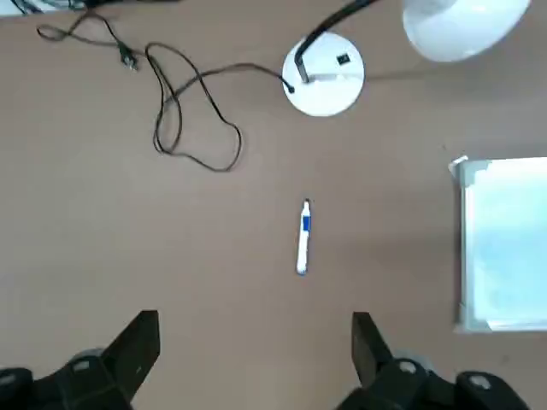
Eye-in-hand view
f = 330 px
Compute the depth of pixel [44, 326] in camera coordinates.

about 66.2 cm

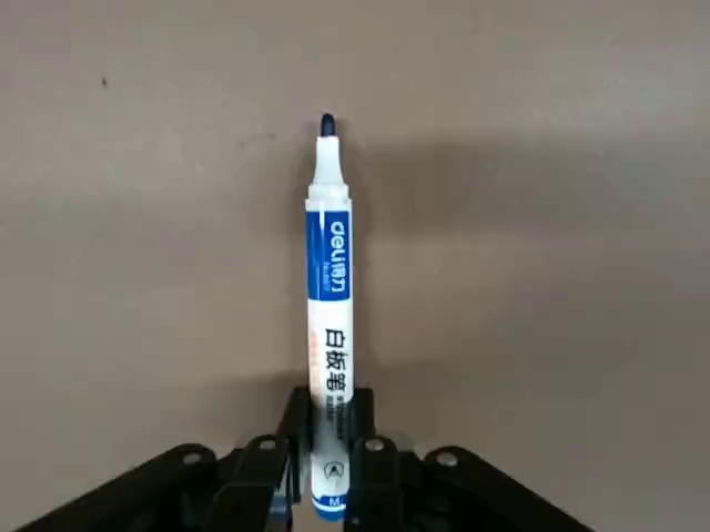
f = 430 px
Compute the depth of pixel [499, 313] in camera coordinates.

about 15.9 cm

